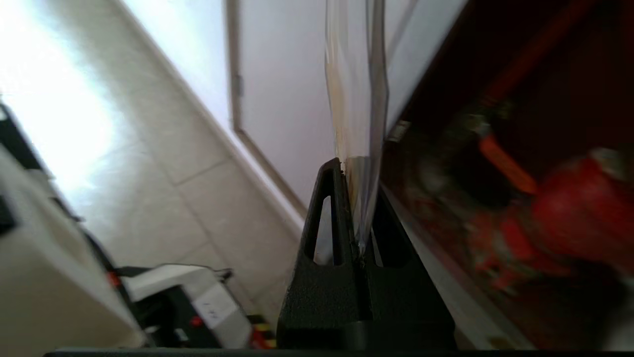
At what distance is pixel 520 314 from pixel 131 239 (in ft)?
4.384

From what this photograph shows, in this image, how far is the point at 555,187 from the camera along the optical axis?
31.9 centimetres

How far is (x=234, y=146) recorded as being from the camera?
1.479m

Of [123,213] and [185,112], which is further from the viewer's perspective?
[185,112]

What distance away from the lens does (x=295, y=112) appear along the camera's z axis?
37.55 inches

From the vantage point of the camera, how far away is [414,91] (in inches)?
12.64

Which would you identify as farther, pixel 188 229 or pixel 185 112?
pixel 185 112

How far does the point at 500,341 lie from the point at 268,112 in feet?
3.006

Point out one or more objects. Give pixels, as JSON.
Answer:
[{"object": "sleeve", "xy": [354, 99]}]

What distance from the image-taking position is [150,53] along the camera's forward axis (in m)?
1.765

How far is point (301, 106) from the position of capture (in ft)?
3.018

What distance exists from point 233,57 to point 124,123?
793 mm

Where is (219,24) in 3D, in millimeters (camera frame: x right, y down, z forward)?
(-305, -470, 987)

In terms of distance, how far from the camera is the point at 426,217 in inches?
18.41

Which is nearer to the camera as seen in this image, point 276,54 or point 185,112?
point 276,54

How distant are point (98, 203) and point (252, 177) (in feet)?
2.097

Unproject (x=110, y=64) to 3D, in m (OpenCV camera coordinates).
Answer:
(-1.098, -0.593, 1.682)

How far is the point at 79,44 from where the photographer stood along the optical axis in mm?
1718
